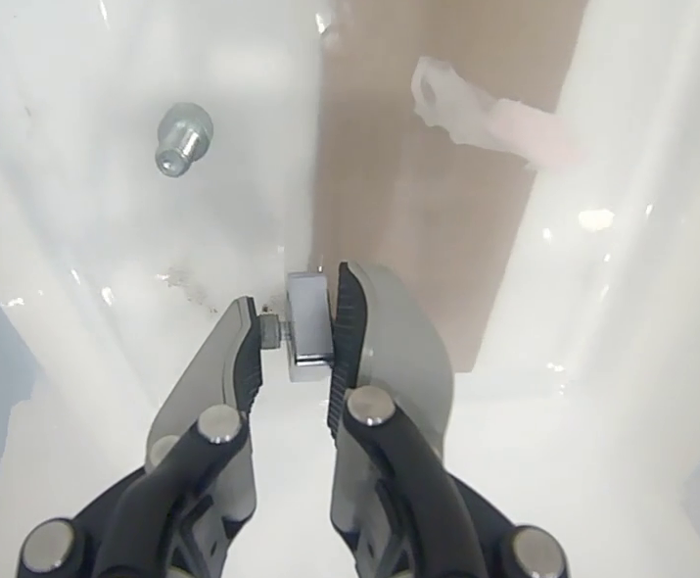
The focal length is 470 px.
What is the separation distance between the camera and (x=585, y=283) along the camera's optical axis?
0.166 m

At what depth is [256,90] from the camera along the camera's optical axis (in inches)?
4.41

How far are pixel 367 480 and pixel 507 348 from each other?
113mm

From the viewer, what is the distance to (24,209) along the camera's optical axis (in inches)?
4.76

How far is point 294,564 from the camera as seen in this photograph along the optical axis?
29.0 centimetres

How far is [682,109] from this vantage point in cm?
13.2

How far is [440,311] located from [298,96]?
0.086m

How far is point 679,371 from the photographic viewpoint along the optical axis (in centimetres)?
20.4

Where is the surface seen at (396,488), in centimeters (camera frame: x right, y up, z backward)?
(0.8, -3.2, -7.6)

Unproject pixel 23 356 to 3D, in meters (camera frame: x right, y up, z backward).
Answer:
(-0.117, -0.024, -0.154)

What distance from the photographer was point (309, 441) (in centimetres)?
20.5

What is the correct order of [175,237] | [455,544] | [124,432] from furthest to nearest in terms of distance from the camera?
[124,432]
[175,237]
[455,544]

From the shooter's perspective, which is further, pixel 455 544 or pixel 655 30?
pixel 655 30

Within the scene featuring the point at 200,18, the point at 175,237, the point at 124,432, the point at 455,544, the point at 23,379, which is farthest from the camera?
the point at 124,432

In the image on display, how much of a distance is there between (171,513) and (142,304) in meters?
0.093

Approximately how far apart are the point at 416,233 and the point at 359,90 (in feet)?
0.151

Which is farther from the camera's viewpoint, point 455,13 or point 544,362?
point 544,362

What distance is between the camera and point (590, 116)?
0.425 feet

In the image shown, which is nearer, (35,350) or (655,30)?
(655,30)

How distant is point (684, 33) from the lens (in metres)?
0.119

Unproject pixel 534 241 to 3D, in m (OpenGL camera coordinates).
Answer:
(0.057, 0.015, -0.152)

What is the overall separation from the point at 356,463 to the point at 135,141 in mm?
94

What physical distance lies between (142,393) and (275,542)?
0.482ft
